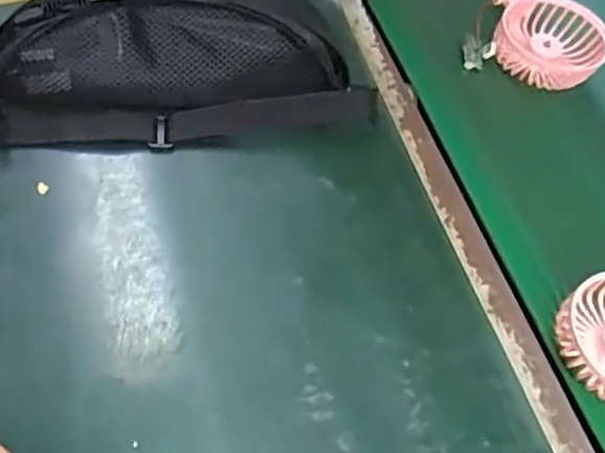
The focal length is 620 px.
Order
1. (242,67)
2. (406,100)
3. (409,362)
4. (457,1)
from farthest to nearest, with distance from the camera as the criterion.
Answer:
(457,1)
(406,100)
(242,67)
(409,362)

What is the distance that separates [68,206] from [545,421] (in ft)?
1.150

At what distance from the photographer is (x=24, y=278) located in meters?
0.406

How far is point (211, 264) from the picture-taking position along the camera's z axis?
0.440 m

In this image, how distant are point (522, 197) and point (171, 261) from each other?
1.079ft

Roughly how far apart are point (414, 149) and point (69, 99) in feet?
0.905

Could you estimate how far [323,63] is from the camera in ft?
1.600

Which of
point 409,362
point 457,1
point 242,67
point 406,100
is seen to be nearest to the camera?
point 409,362

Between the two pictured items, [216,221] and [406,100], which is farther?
[406,100]

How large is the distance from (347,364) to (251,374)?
6.3 cm

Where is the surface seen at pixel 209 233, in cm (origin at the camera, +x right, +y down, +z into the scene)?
(-6.9, 0.5, 45.0)

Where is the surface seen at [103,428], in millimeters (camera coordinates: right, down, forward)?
(-124, 127, 375)

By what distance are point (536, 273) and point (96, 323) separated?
0.393 meters

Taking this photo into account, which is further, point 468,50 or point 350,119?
point 468,50

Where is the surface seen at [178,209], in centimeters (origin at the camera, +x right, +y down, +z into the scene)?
(-9.3, -1.3, 45.6)

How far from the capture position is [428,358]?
435 mm

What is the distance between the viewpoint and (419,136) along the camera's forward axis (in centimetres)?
52.9

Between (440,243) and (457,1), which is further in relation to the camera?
(457,1)

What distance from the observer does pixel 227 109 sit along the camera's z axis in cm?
47.9

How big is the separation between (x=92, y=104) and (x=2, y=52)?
80 mm

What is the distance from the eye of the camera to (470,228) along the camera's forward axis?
1.632ft

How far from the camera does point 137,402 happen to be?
1.273ft

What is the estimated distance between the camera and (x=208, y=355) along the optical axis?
0.411 m
